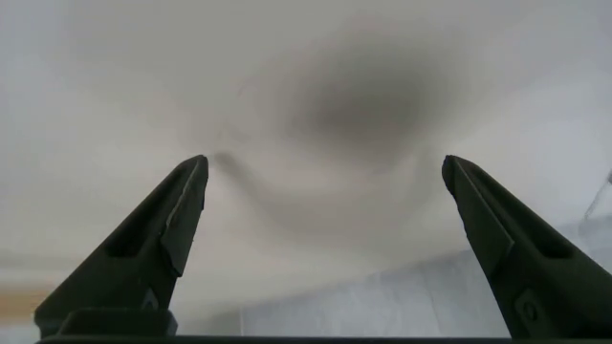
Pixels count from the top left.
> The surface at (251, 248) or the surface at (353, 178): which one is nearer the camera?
the surface at (353, 178)
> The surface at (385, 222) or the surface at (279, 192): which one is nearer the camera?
the surface at (279, 192)
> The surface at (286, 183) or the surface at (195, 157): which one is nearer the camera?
the surface at (195, 157)
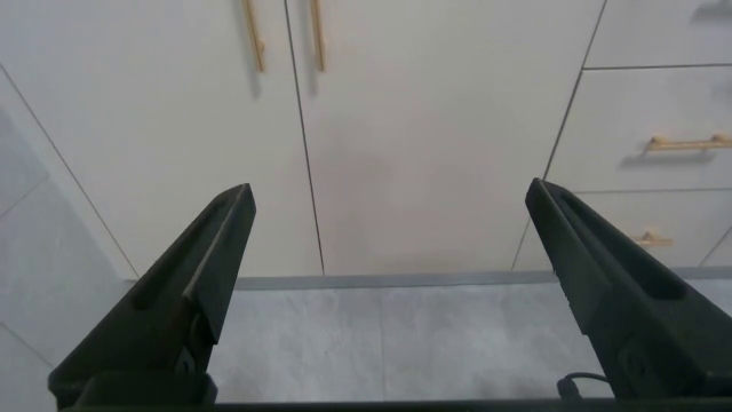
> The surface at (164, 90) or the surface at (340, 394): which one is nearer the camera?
the surface at (164, 90)
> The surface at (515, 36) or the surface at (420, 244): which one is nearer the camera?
the surface at (515, 36)
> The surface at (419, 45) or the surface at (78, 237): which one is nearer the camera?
the surface at (419, 45)
